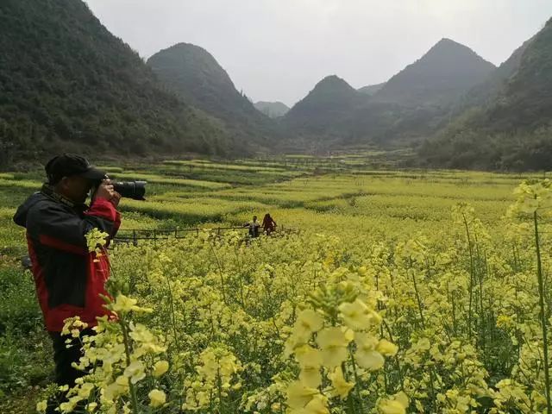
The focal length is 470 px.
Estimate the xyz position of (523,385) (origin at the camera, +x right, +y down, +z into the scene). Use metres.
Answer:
(1.18, 0.85, 2.22)

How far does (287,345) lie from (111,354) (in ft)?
2.26

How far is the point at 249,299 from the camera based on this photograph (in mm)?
5160

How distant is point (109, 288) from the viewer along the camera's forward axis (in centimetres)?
159

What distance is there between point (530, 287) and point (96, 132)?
60.2 m

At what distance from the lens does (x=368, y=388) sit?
263cm

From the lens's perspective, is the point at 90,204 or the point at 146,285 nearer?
the point at 90,204

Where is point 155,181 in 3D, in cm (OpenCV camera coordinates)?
(-920, -194, 3566)

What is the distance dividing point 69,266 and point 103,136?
6005 cm

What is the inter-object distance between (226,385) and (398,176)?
46.8m

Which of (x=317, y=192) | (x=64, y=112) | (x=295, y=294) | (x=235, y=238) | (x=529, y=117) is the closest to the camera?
(x=295, y=294)

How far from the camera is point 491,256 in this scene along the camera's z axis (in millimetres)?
6777

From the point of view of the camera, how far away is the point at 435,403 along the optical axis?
2.64 meters

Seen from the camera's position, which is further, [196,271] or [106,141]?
[106,141]

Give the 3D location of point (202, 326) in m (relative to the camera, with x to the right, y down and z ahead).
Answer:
(-0.62, 1.00, 3.89)

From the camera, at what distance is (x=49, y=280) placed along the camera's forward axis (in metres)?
3.30

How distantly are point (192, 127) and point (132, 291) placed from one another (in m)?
71.6

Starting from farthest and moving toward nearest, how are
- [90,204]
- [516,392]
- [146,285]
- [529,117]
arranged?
[529,117], [146,285], [90,204], [516,392]

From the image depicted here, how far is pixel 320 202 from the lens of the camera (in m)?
28.6

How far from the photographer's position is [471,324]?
4230 mm

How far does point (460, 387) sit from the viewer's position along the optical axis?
242 centimetres

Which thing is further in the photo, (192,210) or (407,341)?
(192,210)

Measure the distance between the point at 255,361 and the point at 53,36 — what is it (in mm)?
78449
